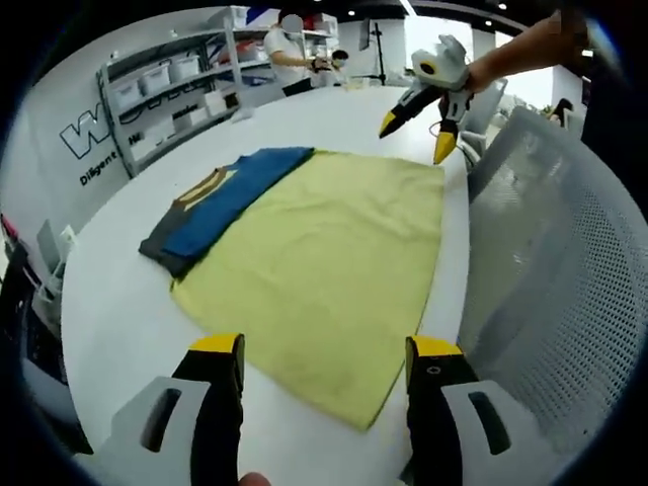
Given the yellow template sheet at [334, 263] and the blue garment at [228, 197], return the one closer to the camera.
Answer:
That would be the yellow template sheet.
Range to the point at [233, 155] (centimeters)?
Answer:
It's 47.8cm away.
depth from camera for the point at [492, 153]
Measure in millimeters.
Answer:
Roughly 252mm.
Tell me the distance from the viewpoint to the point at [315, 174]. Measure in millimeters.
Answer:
It's 334mm away.
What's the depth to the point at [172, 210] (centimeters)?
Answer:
About 32.5cm.
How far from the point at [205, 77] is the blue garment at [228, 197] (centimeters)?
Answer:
About 261.6cm, straight-line.
